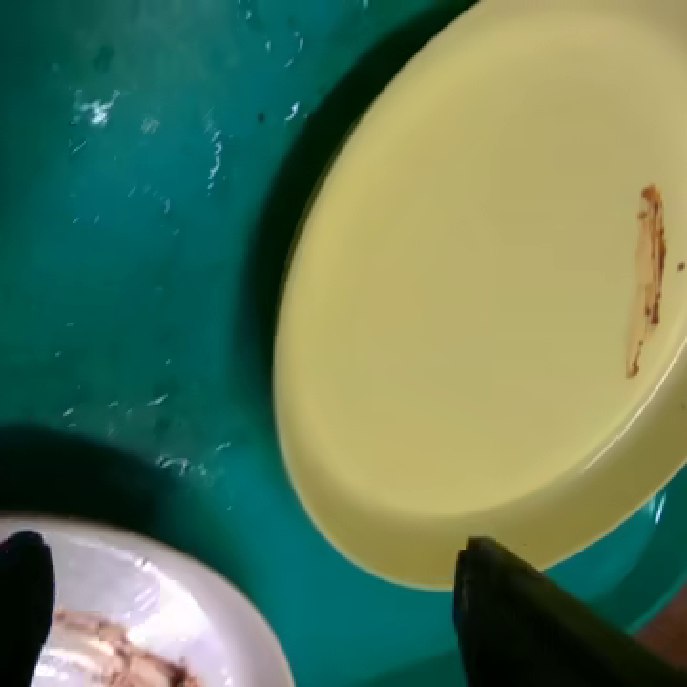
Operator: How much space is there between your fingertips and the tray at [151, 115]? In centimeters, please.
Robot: 10.0 cm
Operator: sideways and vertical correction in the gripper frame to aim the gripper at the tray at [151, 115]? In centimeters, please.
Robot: Left 2.3 cm, up 5.7 cm
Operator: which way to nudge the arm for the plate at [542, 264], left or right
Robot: Right
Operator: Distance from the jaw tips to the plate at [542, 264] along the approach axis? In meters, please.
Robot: 0.115 m
